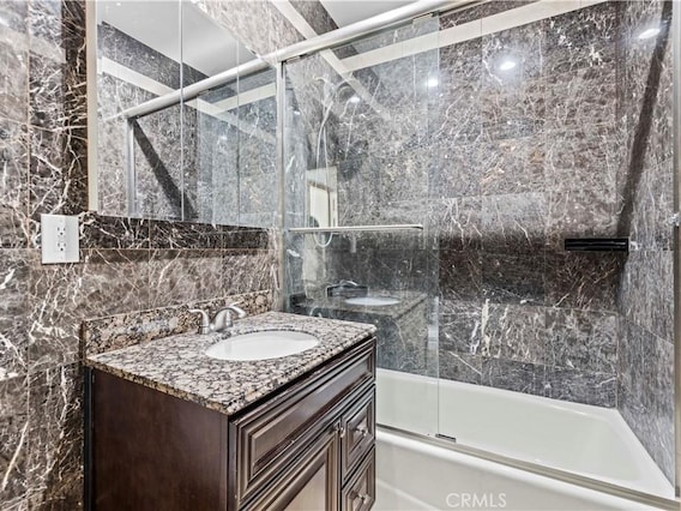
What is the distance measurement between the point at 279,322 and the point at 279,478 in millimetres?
697

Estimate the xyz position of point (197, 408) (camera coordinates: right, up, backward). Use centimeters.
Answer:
(-32, -34, -73)

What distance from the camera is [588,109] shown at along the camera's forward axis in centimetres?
188

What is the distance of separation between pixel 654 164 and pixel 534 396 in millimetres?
1351

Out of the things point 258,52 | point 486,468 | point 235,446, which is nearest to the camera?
point 235,446

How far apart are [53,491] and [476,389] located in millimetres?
2031

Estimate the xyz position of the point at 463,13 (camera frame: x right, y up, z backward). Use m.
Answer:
(0.78, 1.53, -2.14)

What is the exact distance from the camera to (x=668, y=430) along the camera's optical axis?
4.13 ft

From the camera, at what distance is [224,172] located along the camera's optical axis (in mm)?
1393

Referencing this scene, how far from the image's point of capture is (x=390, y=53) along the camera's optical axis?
1.75m

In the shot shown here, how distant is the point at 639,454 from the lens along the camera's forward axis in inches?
58.1

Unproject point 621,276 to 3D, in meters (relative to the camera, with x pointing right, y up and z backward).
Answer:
(1.47, -0.11, -1.78)

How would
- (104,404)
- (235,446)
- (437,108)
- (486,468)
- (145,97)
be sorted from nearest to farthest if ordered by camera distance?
(235,446), (104,404), (145,97), (486,468), (437,108)

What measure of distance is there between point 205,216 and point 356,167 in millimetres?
1027

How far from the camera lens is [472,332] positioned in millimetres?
2158

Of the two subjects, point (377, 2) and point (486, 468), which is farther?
point (377, 2)

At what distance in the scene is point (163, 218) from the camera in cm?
112

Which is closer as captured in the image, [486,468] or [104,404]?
[104,404]

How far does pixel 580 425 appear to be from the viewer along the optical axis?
183cm

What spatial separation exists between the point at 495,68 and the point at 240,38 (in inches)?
59.9

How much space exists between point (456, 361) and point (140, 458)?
1871 millimetres

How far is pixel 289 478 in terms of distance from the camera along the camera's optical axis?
2.75ft

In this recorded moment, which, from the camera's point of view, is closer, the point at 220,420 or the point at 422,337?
the point at 220,420
